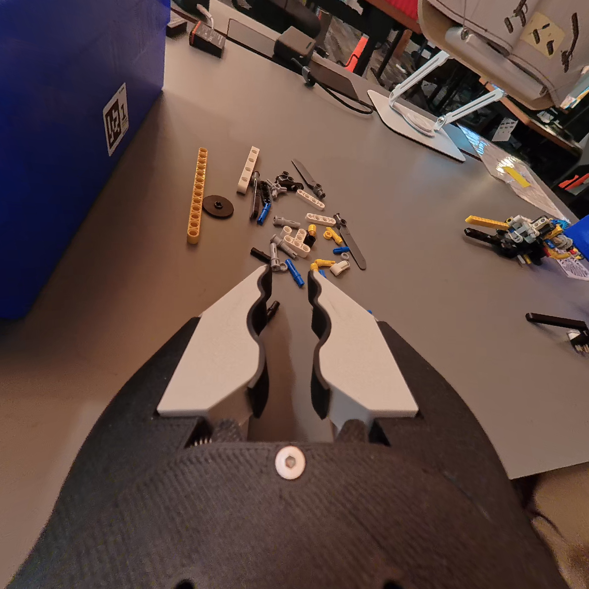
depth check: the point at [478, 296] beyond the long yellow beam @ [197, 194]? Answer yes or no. Yes.
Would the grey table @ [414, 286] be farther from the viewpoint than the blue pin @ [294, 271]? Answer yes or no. Yes.
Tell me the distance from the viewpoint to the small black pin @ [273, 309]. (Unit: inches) Estimated at 6.4 in.
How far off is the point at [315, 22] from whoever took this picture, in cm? That's 179.3 cm.
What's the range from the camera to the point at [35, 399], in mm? That's 103 mm.
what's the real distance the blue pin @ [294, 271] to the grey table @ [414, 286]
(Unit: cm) That's roughly 13.0 cm.
